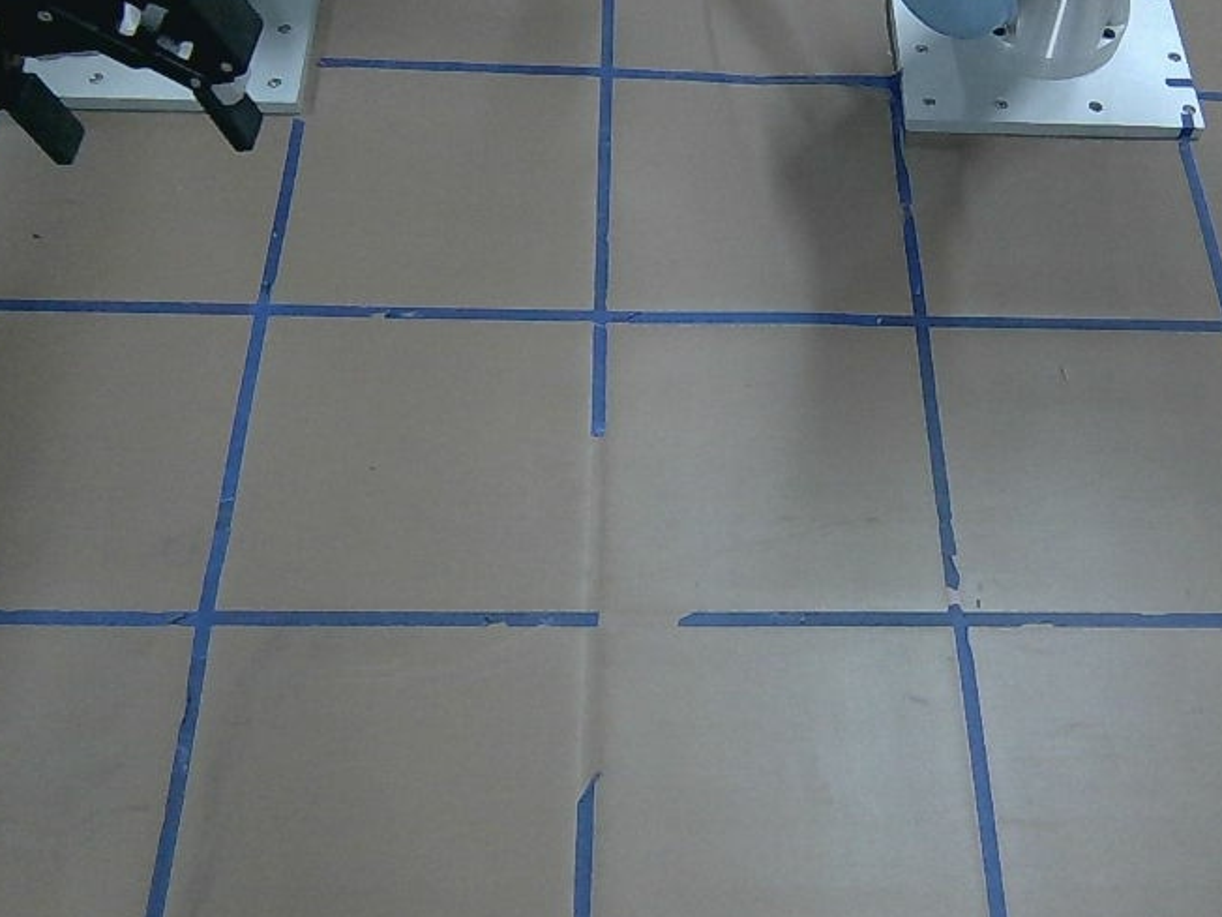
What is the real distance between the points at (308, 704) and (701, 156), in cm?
51.6
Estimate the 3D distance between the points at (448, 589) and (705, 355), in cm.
25.1
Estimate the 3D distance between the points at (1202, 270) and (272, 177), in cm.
73.4
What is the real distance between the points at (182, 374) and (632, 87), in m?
0.427
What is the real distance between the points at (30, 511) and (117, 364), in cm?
12.1
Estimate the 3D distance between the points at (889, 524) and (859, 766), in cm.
17.1
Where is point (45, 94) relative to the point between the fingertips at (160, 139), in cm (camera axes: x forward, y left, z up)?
-0.9, 4.6, 1.8
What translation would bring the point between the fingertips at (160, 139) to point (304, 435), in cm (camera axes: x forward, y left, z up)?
33.0, 3.6, -13.4
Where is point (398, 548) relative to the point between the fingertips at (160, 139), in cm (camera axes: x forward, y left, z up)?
29.4, -3.8, -20.9
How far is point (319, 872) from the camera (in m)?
0.768
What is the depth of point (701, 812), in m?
0.795
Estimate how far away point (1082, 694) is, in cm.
84.1
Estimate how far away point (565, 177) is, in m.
1.035
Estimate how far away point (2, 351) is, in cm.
93.6
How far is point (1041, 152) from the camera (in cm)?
107.4
